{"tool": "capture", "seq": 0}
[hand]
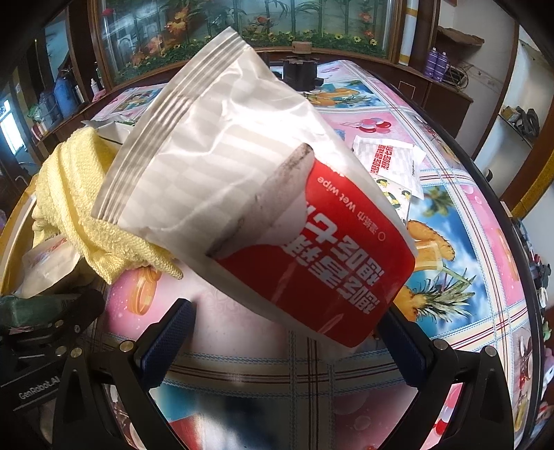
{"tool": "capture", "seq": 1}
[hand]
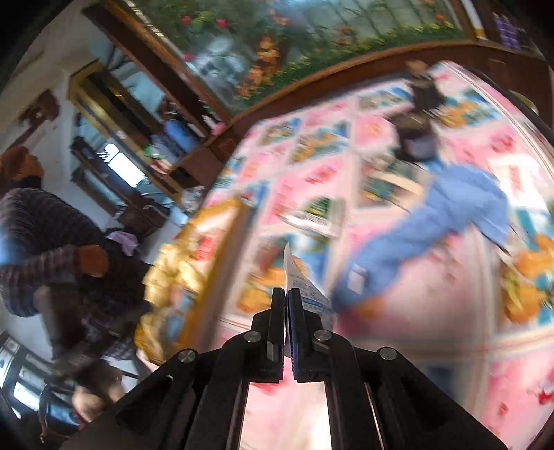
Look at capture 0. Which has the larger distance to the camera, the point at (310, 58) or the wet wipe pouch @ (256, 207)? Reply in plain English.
The point at (310, 58) is the farther one.

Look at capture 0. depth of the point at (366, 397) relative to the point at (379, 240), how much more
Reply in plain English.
The point at (366, 397) sits 2.2 centimetres further back.

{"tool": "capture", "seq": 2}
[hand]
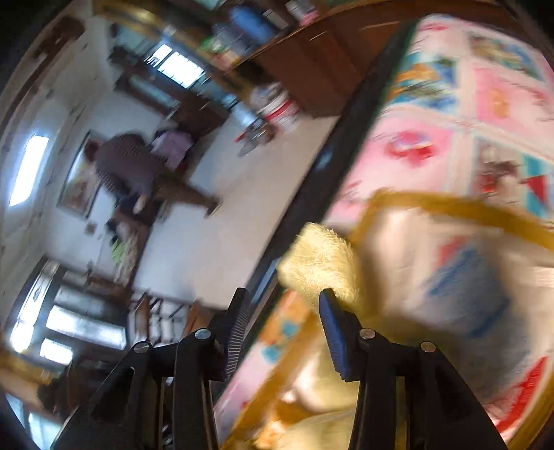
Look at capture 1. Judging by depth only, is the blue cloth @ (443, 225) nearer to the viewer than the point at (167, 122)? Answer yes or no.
Yes

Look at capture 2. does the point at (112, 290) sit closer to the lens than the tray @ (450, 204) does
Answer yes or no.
No

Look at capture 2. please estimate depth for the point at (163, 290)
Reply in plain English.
The depth is 236.0 centimetres.

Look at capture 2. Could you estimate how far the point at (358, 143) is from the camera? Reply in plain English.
The point at (358, 143) sits about 19.4 centimetres away.

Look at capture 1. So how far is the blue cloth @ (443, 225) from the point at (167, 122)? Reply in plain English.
Looks like 198.2 centimetres.

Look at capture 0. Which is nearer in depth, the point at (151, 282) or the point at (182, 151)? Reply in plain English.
The point at (182, 151) is closer to the camera.

